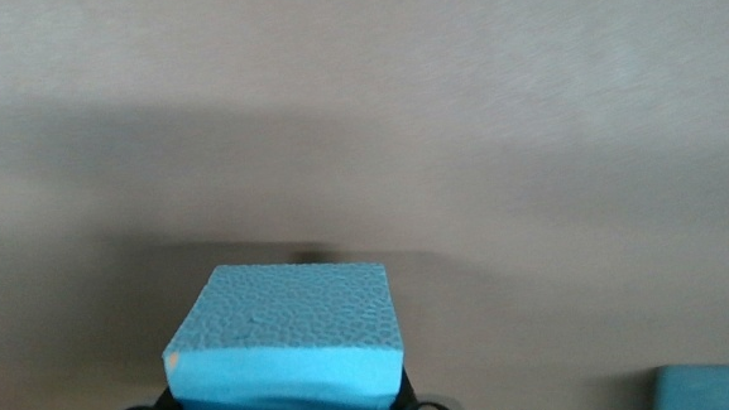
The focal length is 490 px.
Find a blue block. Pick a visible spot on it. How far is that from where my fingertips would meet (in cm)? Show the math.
Where the fingertips would meet: at (295, 365), depth ≈ 16.4 cm
Blue block: at (283, 358), depth ≈ 11.9 cm
Ahead = object depth − fingertip depth = 11.9 − 16.4 = -4.5 cm
Right of the fingertips ≈ 0.0 cm
Down from the fingertips ≈ -1.8 cm
Distance = √(ahead² + right² + down²) = √((-4.5)² + 0.0² + (-1.8)²) = 4.8 cm
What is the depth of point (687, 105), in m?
0.192
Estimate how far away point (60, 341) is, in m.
0.227
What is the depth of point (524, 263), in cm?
20.7
